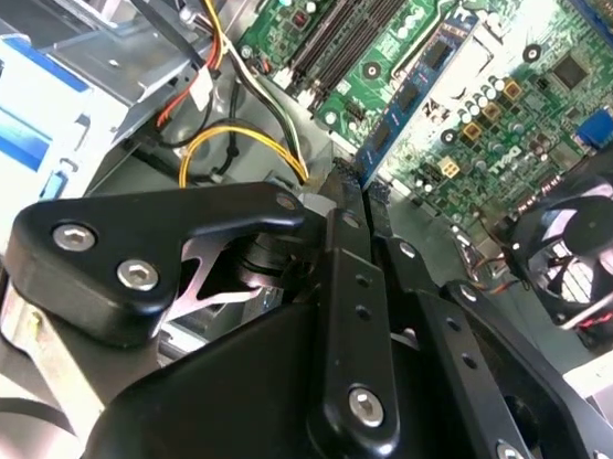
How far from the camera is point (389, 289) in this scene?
11.0 cm

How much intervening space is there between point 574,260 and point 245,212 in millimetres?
219

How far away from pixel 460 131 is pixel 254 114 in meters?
0.150

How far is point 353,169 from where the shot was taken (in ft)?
0.551

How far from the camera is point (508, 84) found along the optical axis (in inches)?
11.24

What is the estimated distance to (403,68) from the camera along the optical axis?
0.941 ft

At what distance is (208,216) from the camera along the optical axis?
3.74 inches

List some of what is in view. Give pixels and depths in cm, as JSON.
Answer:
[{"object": "motherboard", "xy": [498, 84], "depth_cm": 28.5}, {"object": "blue stick", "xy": [408, 106], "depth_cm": 15.4}]

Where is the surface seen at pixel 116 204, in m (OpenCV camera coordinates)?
(-0.037, -0.005, 0.085)

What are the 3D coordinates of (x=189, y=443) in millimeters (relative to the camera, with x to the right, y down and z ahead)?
(-15, 27, 55)

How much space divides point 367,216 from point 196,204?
0.063m

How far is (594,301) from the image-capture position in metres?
0.213

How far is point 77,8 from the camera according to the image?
0.196m

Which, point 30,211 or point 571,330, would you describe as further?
point 571,330

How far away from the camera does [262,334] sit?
0.077 meters

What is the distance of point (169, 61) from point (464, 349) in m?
0.190

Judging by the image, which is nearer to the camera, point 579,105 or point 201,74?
point 201,74

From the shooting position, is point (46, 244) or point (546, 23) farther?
point (546, 23)
